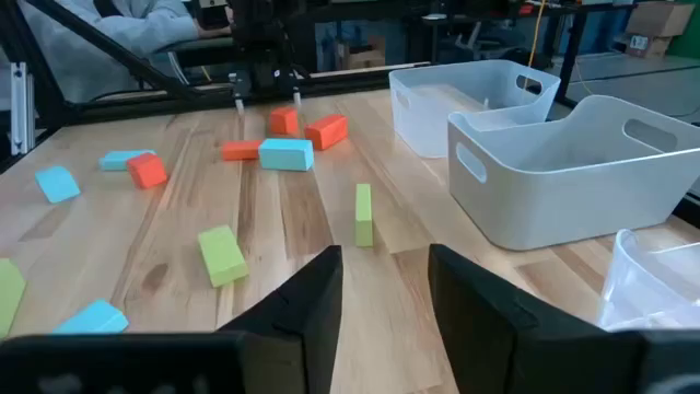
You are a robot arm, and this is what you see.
To move the view from the light blue block at column 286, row 153 over to the red-orange block at column 144, row 165, should the frame pan right or left?
left
Which half of the picture (left or right) would you mask so that the red-orange block at column 144, row 165 stays visible?
right
